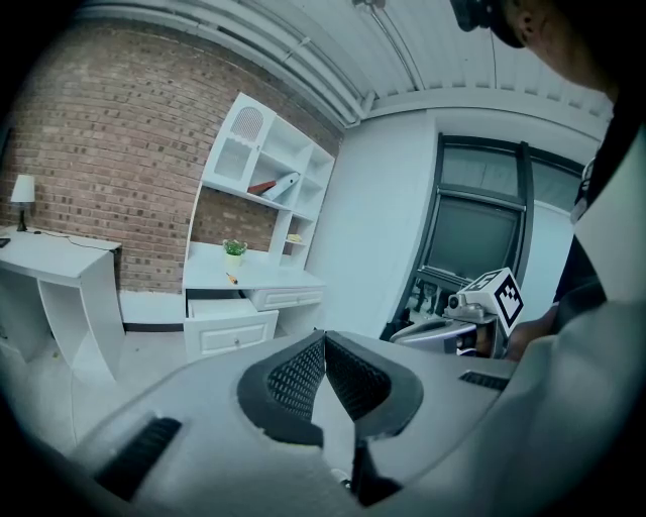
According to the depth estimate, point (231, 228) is 120 cm from the camera.
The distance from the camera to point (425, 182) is 109 cm.
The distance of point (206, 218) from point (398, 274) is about 162 cm.
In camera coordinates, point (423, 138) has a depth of 109 cm.
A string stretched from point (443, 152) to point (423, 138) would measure 42 cm.
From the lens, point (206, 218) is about 103 cm away.
